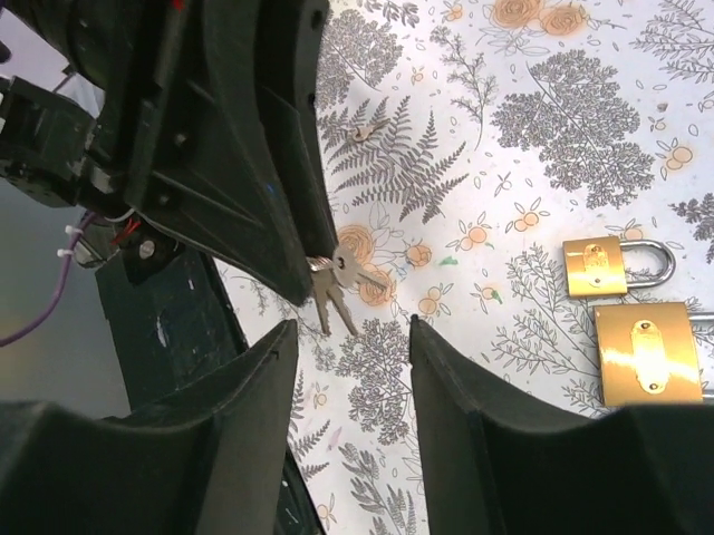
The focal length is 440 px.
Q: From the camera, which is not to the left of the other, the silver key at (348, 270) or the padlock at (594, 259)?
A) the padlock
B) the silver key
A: A
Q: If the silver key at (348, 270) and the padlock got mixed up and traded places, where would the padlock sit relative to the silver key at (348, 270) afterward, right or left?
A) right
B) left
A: B
